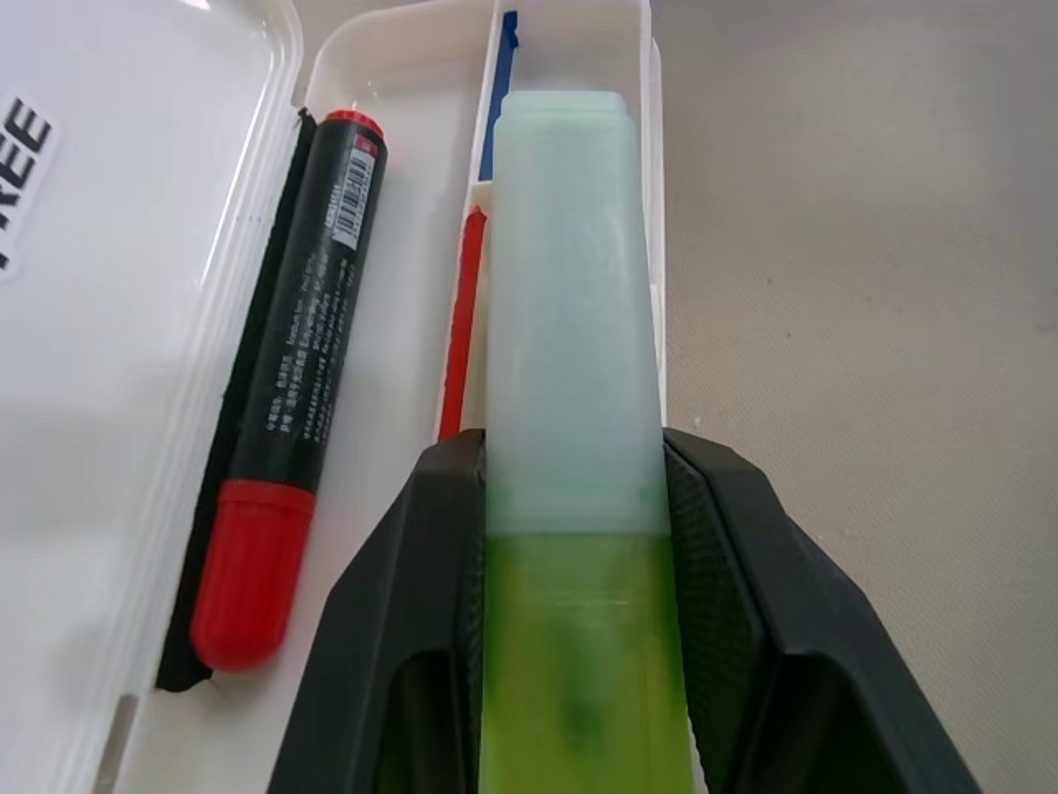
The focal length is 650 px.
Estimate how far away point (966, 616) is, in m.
0.114
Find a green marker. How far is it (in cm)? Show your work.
Position in the image: (566, 498)
Opposite edges: (488, 440), (662, 440)
Apparent size = 662 - 488 = 174 px
Physical size ≈ 2.5 cm
Depth = focal length × physical size / apparent size = 650 × 2.5 / 174 = 9.3 cm
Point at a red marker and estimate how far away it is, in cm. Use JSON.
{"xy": [285, 397], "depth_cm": 13.0}
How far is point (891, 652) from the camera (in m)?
0.062
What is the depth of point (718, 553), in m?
0.069
